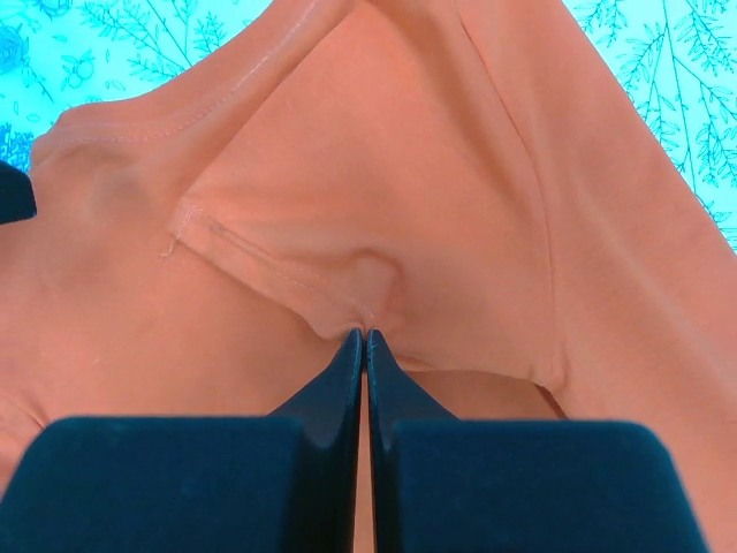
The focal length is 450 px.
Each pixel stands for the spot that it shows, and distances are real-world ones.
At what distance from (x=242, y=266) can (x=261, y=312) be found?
0.076 ft

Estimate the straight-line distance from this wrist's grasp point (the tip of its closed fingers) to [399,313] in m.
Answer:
0.047

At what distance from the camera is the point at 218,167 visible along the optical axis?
209 millimetres

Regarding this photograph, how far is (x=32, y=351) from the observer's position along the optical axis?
0.710ft

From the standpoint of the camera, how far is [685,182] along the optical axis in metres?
0.190

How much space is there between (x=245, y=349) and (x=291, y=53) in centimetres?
14.2

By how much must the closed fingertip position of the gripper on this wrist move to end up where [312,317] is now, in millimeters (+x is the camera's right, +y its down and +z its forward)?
(-23, -3, 50)

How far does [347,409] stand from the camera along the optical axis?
8.3cm

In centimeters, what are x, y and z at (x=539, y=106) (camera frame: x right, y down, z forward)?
(7.5, -7.7, 19.7)

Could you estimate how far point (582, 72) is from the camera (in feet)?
0.649

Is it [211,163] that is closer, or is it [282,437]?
[282,437]

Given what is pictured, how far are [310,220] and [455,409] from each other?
0.104 meters

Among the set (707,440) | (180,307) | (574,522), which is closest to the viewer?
(574,522)

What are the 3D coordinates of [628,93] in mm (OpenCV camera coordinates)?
(114, -83, 197)

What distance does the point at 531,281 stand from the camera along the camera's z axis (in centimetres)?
18.8

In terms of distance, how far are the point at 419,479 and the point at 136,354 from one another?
21.7cm

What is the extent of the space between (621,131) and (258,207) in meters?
0.163

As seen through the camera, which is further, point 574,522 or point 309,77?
point 309,77

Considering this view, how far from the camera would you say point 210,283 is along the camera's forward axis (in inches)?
8.41

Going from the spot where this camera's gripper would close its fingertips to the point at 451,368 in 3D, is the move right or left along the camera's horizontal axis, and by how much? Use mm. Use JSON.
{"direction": "right", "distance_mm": 36}

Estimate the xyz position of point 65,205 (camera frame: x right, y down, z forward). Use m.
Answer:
(-0.149, -0.037, 0.219)

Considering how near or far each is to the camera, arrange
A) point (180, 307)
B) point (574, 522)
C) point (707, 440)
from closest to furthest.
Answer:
point (574, 522) < point (707, 440) < point (180, 307)

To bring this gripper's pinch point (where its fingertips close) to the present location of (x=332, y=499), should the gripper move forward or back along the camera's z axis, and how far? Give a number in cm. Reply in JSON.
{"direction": "back", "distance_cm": 9.4}

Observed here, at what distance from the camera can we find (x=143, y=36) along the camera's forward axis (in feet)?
0.757

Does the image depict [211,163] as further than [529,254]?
Yes

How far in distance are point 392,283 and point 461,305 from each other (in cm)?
3.0

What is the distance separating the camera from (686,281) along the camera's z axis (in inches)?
7.38
